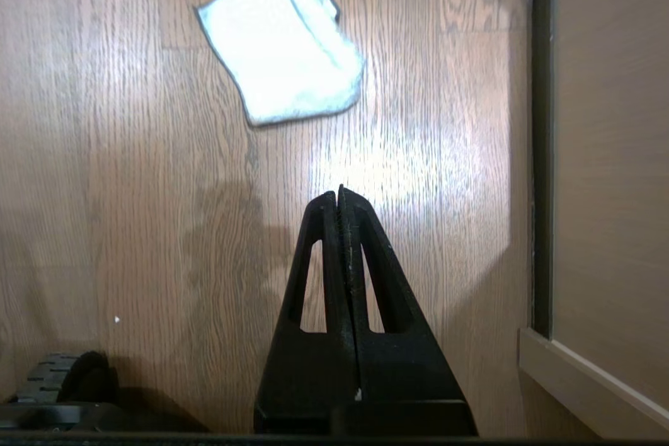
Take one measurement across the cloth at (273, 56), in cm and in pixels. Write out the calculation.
Actual span ≈ 15.3 cm
Opposite edges: (232, 77), (336, 26)
Span in the image = √((336 - 232)² + (77 - 26)²) = 116 px
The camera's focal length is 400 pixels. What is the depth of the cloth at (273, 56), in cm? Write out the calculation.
Distance = focal length × actual span / span in the image = 400 × 15.3 / 116 = 52.8 cm
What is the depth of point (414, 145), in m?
0.560
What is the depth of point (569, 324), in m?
0.482
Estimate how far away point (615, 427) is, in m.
0.386
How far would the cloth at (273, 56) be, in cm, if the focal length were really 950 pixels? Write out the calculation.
Distance = focal length × actual span / span in the image = 950 × 15.3 / 116 = 125.3 cm
